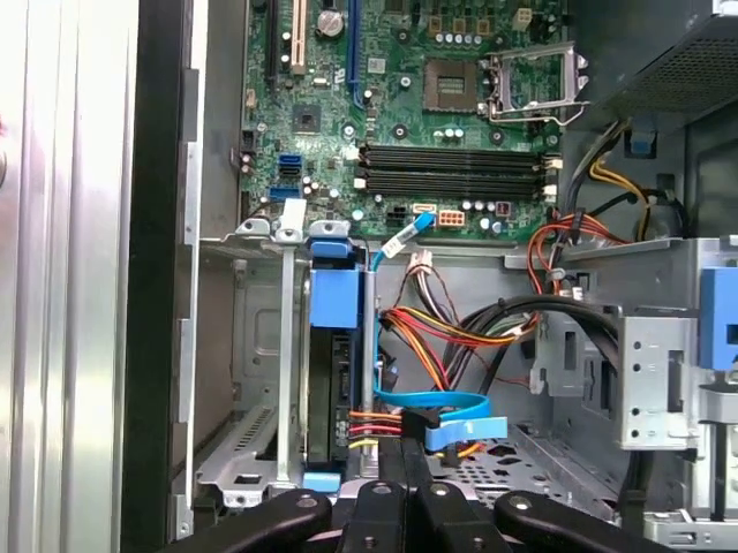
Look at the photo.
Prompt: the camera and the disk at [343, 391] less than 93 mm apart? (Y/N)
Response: N

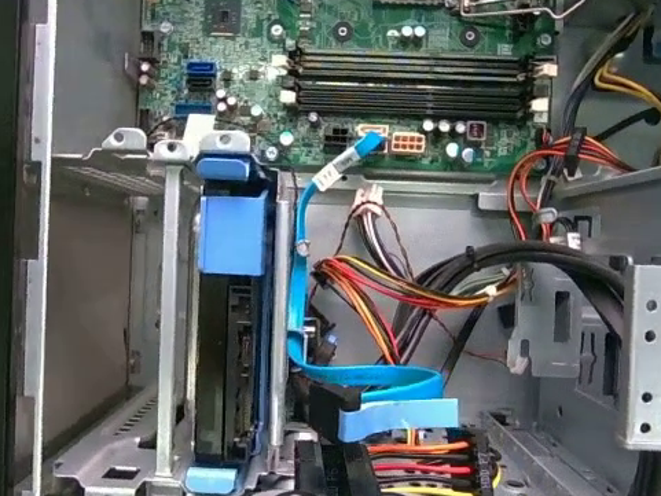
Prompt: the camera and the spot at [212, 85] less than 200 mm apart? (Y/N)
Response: N

